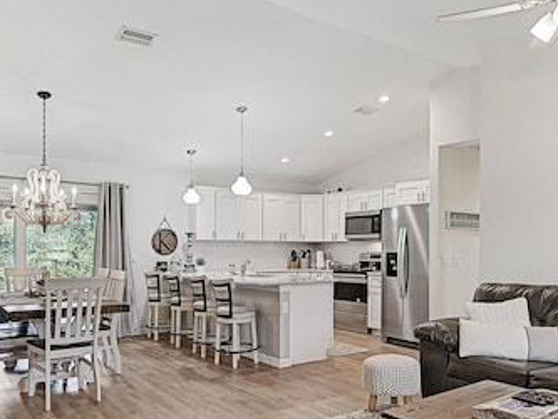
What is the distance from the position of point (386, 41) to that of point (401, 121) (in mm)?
2614

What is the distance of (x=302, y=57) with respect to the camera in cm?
521

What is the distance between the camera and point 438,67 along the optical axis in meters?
5.65

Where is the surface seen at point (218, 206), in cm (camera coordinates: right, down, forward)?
(-93, -2, 836)

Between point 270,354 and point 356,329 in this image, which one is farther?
point 356,329

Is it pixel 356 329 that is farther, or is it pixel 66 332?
pixel 356 329

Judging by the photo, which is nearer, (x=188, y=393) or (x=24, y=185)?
(x=188, y=393)

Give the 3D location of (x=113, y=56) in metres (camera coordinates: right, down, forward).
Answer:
(-1.45, -1.34, 4.88)

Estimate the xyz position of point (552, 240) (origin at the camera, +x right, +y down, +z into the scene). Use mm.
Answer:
(2266, 260, 4222)

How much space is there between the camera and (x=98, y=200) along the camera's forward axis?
7529 mm

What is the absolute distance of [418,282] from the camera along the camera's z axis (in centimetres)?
650

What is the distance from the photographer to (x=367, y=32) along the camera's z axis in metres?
4.53

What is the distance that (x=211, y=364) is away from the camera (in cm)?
557

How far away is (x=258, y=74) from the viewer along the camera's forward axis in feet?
17.9

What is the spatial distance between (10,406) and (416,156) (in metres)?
6.03

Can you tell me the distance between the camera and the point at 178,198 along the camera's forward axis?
27.2 ft

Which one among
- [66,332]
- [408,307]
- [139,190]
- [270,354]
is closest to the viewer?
[66,332]

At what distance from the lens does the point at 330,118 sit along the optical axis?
6880 mm

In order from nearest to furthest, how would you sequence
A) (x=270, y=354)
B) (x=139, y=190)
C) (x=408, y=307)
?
(x=270, y=354) → (x=408, y=307) → (x=139, y=190)

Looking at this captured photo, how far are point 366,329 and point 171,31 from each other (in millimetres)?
4884

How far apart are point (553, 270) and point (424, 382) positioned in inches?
58.0

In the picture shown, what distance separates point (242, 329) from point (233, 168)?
3.27 metres

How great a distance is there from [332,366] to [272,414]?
5.70 ft
